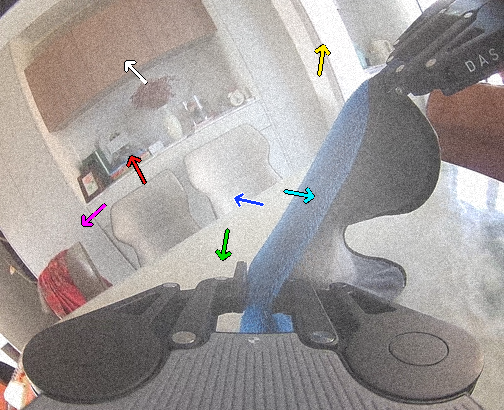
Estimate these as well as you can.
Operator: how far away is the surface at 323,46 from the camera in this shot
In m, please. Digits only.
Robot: 0.974
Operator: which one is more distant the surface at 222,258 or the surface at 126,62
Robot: surface at 126,62
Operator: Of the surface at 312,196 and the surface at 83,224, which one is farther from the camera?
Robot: surface at 83,224
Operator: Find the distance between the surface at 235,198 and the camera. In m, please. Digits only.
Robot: 1.200
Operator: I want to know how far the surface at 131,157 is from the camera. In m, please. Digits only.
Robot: 1.391
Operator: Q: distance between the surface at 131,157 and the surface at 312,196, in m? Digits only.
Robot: 1.571
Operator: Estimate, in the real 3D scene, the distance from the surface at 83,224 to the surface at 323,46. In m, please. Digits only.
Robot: 1.680
